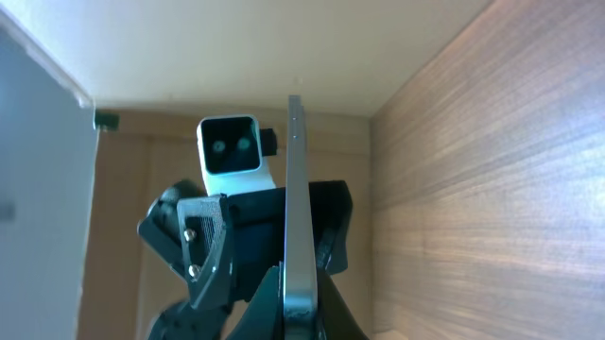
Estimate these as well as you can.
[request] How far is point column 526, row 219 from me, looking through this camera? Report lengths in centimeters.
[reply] About 37.9 cm.
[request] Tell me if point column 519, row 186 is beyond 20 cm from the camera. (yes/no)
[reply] Yes.
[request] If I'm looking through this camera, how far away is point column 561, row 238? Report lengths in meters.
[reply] About 0.334 m.
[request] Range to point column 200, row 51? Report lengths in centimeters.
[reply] About 60.4 cm.
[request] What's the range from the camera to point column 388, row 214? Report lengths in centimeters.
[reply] About 77.1 cm.
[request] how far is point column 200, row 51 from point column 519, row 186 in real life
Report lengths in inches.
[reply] About 22.9 in.
